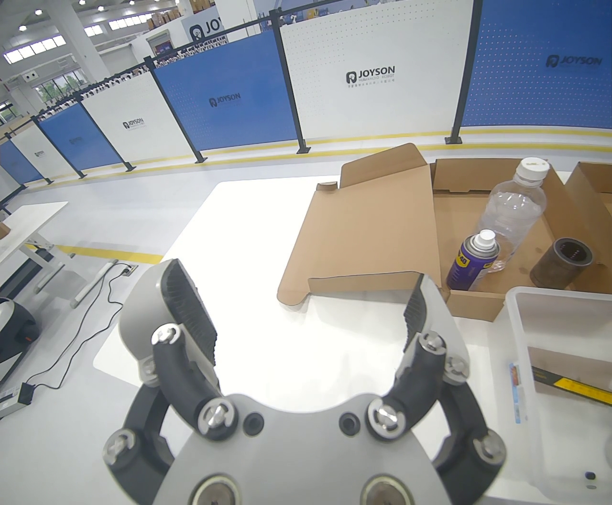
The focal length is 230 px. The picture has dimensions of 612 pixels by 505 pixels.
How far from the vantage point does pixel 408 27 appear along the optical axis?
5.113 ft

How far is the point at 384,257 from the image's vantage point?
376mm

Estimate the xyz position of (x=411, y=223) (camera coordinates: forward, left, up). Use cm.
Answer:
(39.5, -19.1, 6.8)

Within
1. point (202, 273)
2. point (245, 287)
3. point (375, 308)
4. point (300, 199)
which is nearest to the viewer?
point (375, 308)

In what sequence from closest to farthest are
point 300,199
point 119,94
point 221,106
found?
point 300,199 < point 221,106 < point 119,94

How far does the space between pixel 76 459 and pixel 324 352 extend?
1.523 m

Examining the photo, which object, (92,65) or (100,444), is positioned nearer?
(100,444)

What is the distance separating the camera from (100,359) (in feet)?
1.421

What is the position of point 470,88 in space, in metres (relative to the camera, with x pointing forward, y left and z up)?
(1.730, -1.367, 1.417)

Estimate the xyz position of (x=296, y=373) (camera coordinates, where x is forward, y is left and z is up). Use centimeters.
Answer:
(34.0, 0.7, -16.6)

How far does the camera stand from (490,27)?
4.596ft

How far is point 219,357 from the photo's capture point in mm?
381

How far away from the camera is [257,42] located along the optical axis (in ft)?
6.191

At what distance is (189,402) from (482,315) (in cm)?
38.2

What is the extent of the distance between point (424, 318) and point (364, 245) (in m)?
0.328

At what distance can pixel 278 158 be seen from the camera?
99.81 inches

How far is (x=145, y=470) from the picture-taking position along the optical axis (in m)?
0.058

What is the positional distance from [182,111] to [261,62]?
116.7 centimetres

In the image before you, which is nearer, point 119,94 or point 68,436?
point 68,436

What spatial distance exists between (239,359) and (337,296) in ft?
0.641

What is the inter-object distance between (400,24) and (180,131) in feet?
8.503

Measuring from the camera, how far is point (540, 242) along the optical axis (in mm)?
373

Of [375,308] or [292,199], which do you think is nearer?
[375,308]
